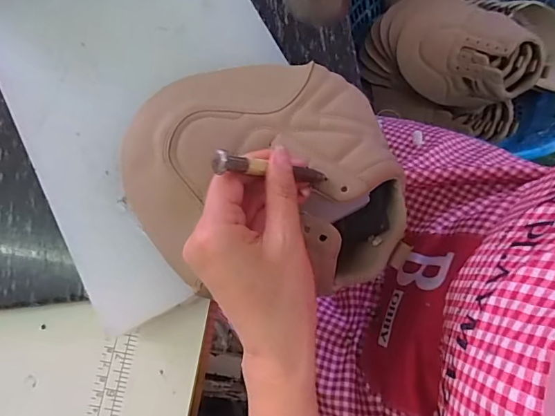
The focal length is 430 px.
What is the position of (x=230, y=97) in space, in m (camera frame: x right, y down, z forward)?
(-0.033, -0.077, 0.299)

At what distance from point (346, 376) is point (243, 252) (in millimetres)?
282

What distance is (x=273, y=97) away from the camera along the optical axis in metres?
0.299

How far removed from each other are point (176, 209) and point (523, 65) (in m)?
0.688

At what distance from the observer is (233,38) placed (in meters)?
0.322

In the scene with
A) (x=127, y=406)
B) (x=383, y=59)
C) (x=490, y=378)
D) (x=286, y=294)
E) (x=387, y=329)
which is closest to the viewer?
(x=490, y=378)

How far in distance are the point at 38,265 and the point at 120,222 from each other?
0.072 metres

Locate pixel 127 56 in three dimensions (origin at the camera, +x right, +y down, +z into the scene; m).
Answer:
(-0.111, -0.113, 0.320)

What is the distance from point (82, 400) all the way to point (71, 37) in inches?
10.39

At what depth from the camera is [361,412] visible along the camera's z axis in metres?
0.433

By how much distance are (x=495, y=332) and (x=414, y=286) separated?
211mm

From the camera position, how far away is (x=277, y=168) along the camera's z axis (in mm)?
243

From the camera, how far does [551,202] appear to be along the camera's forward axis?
0.805ft

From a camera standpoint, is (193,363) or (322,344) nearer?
(193,363)

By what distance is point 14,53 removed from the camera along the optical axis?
318 mm

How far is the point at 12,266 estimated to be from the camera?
0.999 ft

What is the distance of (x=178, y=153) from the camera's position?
0.284 metres

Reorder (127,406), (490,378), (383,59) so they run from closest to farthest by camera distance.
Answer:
(490,378) → (127,406) → (383,59)

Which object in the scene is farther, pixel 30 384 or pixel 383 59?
pixel 383 59

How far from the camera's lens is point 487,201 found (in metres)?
0.450

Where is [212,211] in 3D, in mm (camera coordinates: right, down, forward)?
(-34, 2, 224)

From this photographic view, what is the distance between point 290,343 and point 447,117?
0.734m
